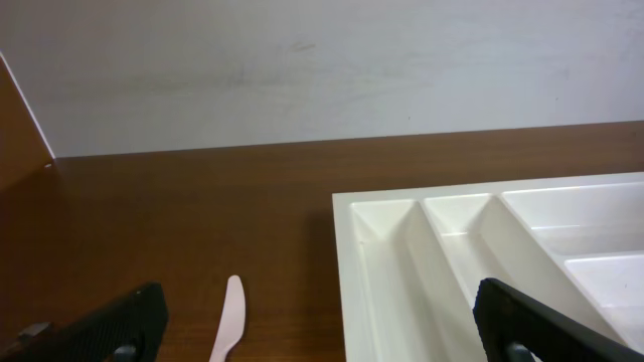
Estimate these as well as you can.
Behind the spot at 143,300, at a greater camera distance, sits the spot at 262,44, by 17.8 in.
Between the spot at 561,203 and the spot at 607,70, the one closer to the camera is the spot at 561,203.
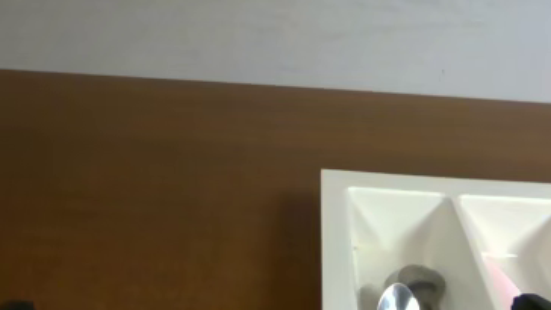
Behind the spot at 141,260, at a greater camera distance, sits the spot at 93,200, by 2.3 in.
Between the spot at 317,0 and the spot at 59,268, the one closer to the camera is the spot at 59,268.
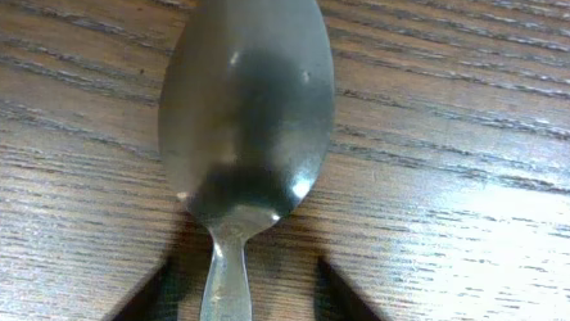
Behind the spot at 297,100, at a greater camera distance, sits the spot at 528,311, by 1.5 in.
